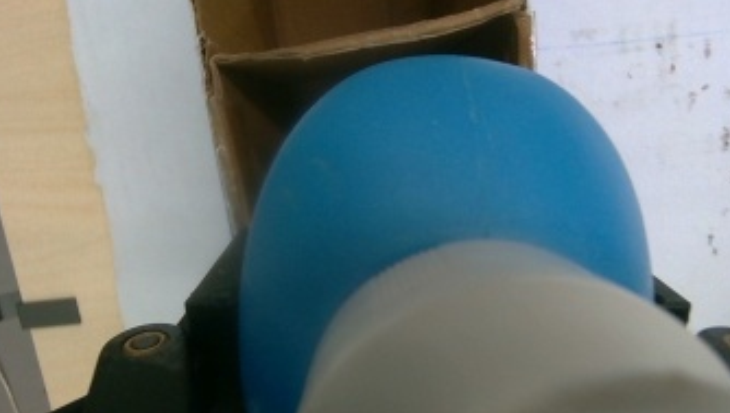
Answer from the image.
1. distance the bottle at (x=438, y=178) and the box at (x=342, y=14)
Round it.
Around 24 cm.
2. The box at (x=342, y=14) or the bottle at (x=438, y=178): which one is nearer the camera?
The closer one is the bottle.
3. What distance separates point (x=392, y=248) from point (x=652, y=86)? Round it.
29 cm
